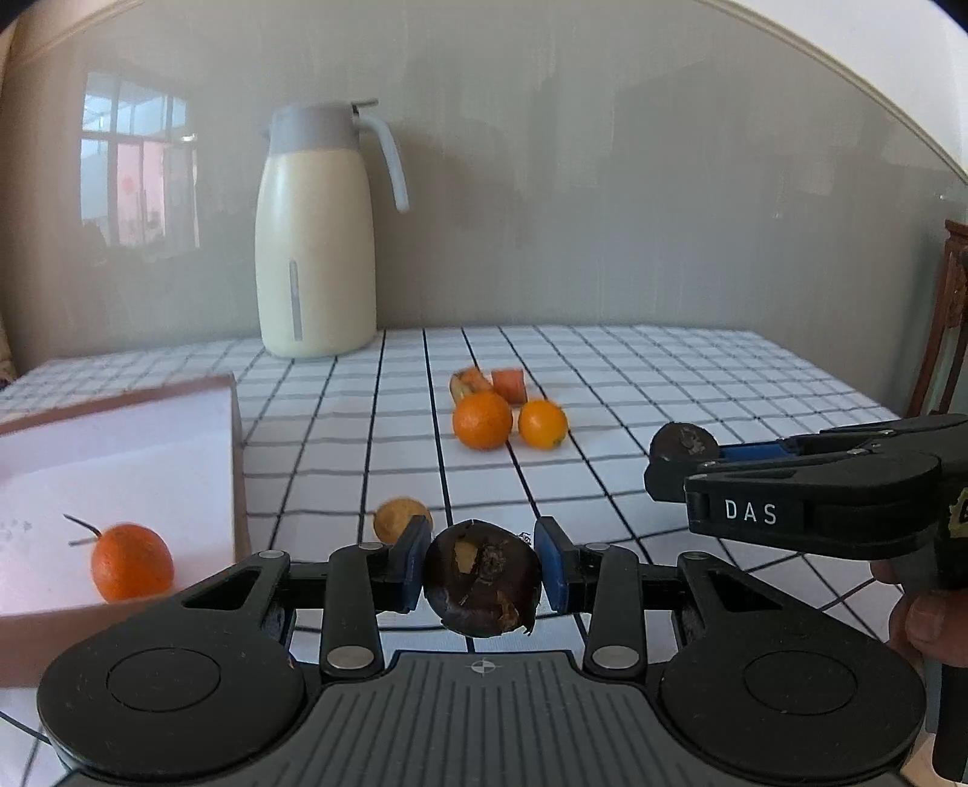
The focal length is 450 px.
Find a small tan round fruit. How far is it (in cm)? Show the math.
Location: (391, 517)
Edge pixels: (373, 530), (425, 506)
Size in pixels = sqrt((425 - 373)^2 + (530 - 506)^2) = 57 px
Real size ≈ 2.7 cm
Distance from the camera = focal length * real size / size in pixels = 450 * 2.7 / 57 = 21.3 cm
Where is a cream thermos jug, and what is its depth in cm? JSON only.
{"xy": [314, 211], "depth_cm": 38.8}
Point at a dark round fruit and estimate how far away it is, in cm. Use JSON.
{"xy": [482, 575], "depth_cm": 12.3}
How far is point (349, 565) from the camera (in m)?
0.091
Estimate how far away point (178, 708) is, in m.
0.041
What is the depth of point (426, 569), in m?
0.126
